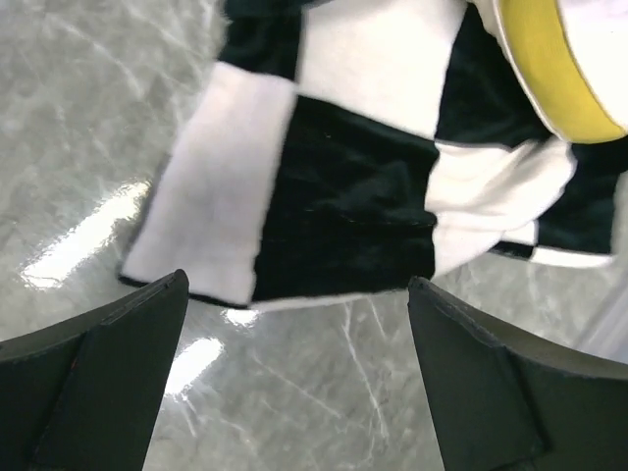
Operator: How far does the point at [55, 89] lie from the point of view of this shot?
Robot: Around 0.222 metres.
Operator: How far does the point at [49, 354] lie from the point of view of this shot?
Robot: Around 0.073 metres.
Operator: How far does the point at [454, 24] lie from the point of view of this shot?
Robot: Around 0.312 metres.
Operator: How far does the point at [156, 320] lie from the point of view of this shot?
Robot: Around 0.121 metres.
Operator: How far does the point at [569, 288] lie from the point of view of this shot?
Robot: Around 0.402 metres.
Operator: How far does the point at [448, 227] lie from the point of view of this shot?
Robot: Around 0.311 metres.
